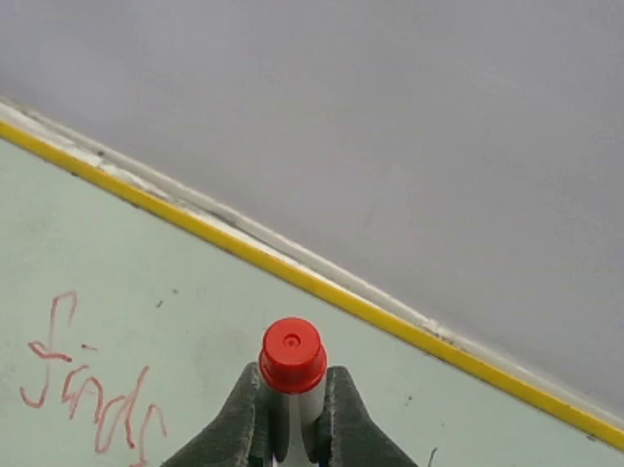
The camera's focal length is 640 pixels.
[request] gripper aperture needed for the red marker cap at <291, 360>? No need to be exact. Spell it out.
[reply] one centimetre
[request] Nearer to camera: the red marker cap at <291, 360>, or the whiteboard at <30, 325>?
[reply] the red marker cap
